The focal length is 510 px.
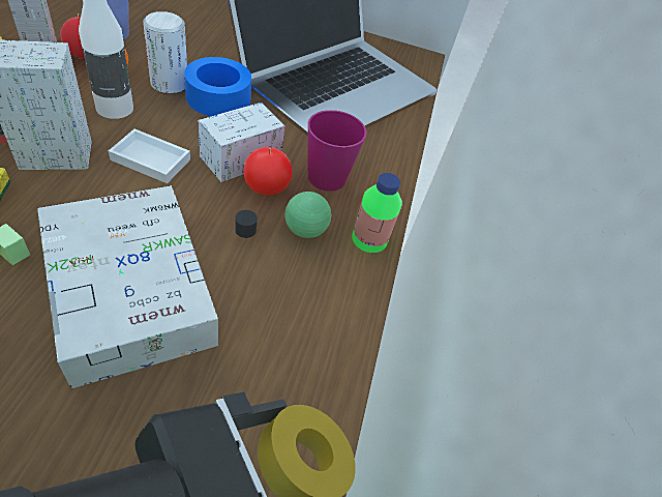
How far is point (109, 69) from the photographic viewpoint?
782 mm

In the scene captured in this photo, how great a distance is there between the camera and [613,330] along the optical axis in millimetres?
288

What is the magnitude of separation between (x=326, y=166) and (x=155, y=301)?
1.095ft

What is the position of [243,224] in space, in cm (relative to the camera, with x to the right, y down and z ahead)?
(-12.2, -3.4, 70.9)

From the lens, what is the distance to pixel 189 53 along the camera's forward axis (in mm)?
1011

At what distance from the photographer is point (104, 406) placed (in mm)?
545

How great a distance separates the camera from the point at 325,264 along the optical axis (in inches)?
28.35

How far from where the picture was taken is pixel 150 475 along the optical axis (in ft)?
0.858

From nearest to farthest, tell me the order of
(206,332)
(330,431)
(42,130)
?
(330,431) → (206,332) → (42,130)

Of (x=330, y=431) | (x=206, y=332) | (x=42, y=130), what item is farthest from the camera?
(x=42, y=130)

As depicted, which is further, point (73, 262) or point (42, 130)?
point (42, 130)

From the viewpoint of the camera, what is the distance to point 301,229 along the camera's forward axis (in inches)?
27.83

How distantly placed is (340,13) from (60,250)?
2.503 ft

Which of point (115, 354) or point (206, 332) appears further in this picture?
point (206, 332)

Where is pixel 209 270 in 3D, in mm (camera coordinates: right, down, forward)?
(-163, 30, 681)

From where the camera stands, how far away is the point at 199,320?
560 millimetres

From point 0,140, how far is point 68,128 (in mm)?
146

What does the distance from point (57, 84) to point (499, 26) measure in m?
0.879

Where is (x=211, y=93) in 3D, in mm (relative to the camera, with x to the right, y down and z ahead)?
(-202, -262, 859)

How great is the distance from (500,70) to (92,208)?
0.715 meters

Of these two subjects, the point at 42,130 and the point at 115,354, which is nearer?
the point at 115,354

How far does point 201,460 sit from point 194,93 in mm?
715

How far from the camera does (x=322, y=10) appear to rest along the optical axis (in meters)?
1.028
